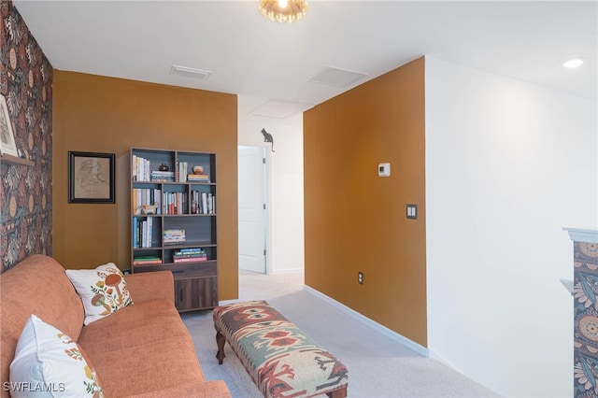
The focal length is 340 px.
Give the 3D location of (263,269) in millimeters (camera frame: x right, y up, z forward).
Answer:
(-592, -1193, 5680)

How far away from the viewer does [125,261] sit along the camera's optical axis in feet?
11.1

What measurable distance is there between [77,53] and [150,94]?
30.9 inches

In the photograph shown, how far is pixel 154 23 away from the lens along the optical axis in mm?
2295

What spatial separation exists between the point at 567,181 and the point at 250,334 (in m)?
3.95

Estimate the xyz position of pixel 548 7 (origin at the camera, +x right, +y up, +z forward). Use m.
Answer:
(1.56, 1.20, 2.10)

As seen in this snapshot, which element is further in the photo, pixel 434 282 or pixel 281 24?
pixel 434 282

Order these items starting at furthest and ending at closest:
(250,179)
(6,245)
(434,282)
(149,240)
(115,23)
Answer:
(250,179) > (149,240) > (434,282) > (115,23) > (6,245)

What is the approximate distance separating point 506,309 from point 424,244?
4.15ft

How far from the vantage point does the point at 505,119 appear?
328cm

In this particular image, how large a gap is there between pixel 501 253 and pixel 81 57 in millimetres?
4165

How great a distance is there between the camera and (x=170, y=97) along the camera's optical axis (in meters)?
3.59

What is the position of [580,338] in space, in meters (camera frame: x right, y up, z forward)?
(1.60, -0.80, 1.91)

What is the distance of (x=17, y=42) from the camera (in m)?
2.12

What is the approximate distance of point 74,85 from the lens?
3189 mm

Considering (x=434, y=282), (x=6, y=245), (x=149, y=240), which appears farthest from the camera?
(x=149, y=240)

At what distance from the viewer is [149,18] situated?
2.22m

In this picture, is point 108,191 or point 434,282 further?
point 108,191

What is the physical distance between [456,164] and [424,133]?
446 mm

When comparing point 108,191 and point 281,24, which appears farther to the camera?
point 108,191

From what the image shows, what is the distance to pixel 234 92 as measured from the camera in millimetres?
3787

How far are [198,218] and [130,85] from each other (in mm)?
1524

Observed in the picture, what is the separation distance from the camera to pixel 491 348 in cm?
308
